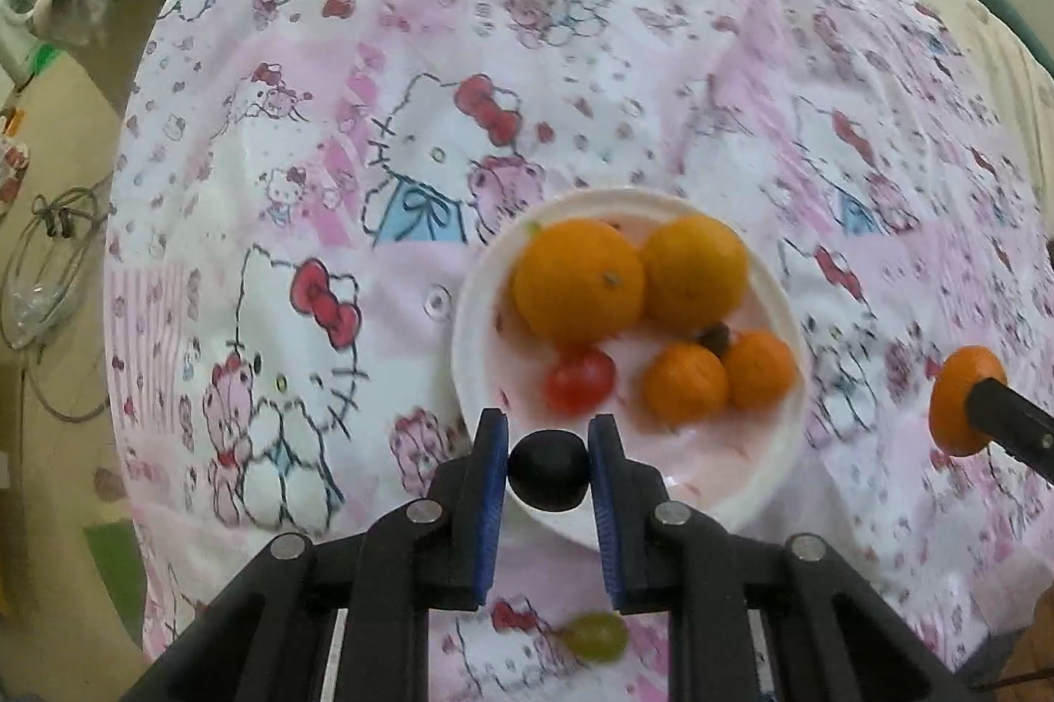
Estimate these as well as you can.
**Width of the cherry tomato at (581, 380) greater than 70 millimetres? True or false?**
false

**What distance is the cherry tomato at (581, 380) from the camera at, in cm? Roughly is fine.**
21

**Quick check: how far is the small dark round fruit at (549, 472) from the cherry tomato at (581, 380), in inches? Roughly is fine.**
4

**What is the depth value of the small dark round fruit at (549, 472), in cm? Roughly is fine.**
10

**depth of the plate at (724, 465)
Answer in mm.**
221

